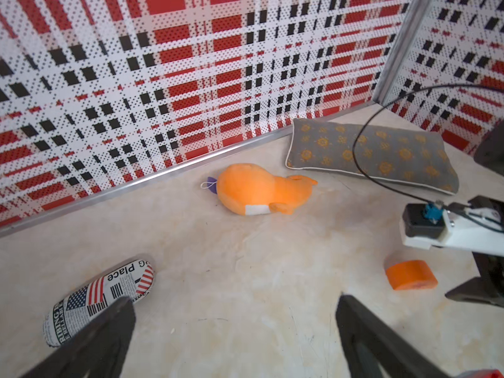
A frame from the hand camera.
**Question:** Gripper needs to go left or right to reach the orange plush whale? Reply in plain English.
**Answer:** Right, judging by the image.

**Question:** Report the distance the orange plush whale lies ahead of the fingertips along the gripper's heading. Reply in plain English.
**Answer:** 28.9 cm from the fingertips.

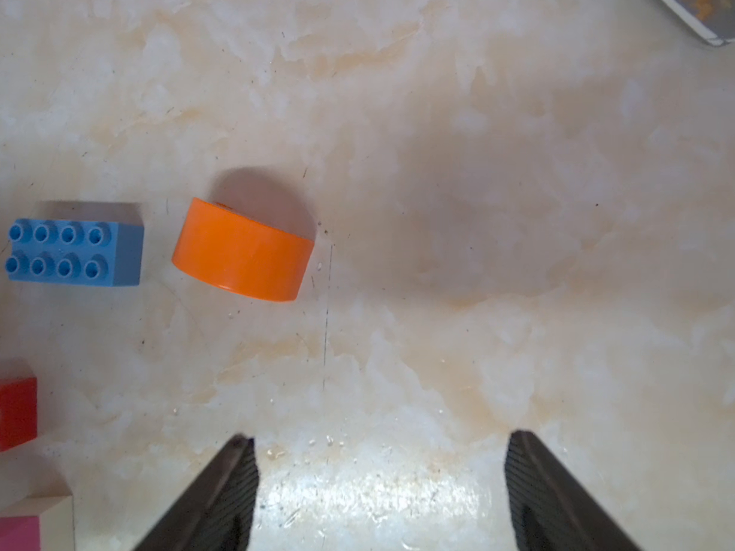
**Question:** Gripper needs to go left or right to reach the orange cap at pixel (242, 256)? Reply in plain English.
**Answer:** Left, judging by the image.

**Question:** Report the distance the blue brick lies ahead of the fingertips along the gripper's heading. Reply in plain English.
**Answer:** 12.6 cm from the fingertips.

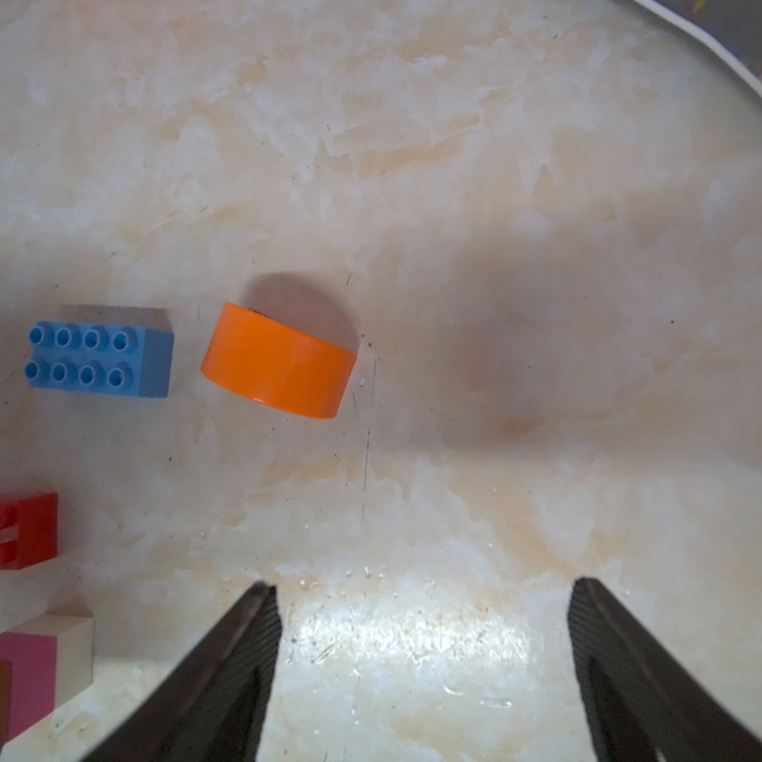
**Question:** Gripper needs to go left or right to reach the pink brick at pixel (31, 652)? Reply in plain English.
**Answer:** Left, judging by the image.

**Question:** Report the distance the blue brick at pixel (91, 358) lies ahead of the fingertips along the gripper's heading. Reply in plain English.
**Answer:** 12.9 cm from the fingertips.

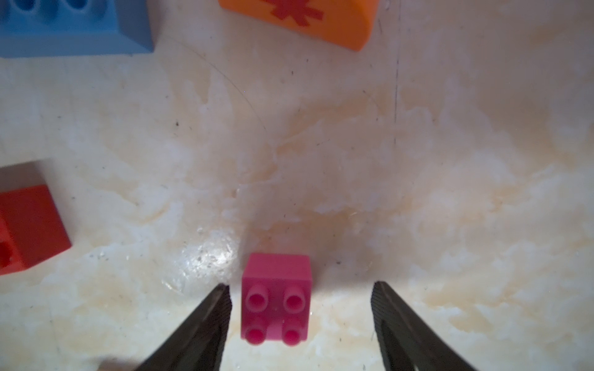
**Question:** Gripper needs to go left or right to reach the blue brick at pixel (108, 26)? Reply in plain English.
**Answer:** Left, judging by the image.

**Question:** Report the distance the pink brick at pixel (277, 275) lies ahead of the fingertips along the gripper's heading. Reply in plain English.
**Answer:** 0.5 cm from the fingertips.

